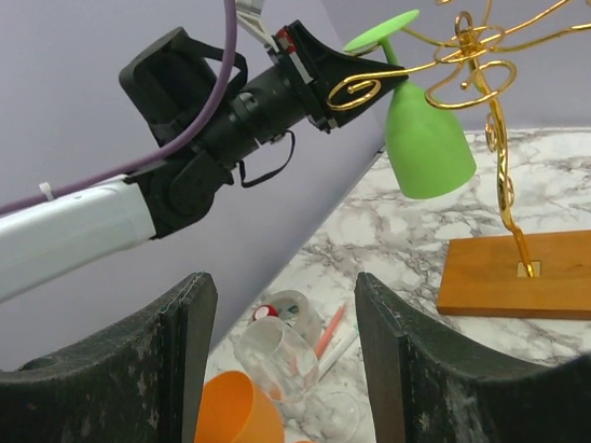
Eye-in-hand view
camera to pixel (x=378, y=400) distance pls
A) 10 cm
B) 5 cm
C) 2 cm
D) 1 cm
-> A)
How far back from the lens is pixel (x=363, y=21)?
A) 171 cm
B) 80 cm
C) 18 cm
D) 38 cm
-> B)
Compute the norm of the vector from pixel (x=414, y=127) to pixel (x=363, y=21).
A) 13 cm
B) 48 cm
C) 20 cm
D) 31 cm
-> B)
What's the distance to pixel (x=414, y=127) from the camera position?
A) 42 cm
B) 20 cm
-> A)
Range to pixel (x=159, y=109)?
A) 36 cm
B) 23 cm
-> A)
Taking depth into account, what's the distance between pixel (x=297, y=421) and pixel (x=378, y=400)?
A) 24 cm
B) 98 cm
C) 197 cm
D) 49 cm
-> D)
What is the Euclidean distance between pixel (x=411, y=148) and pixel (x=12, y=18)?
A) 90 cm
B) 51 cm
-> B)
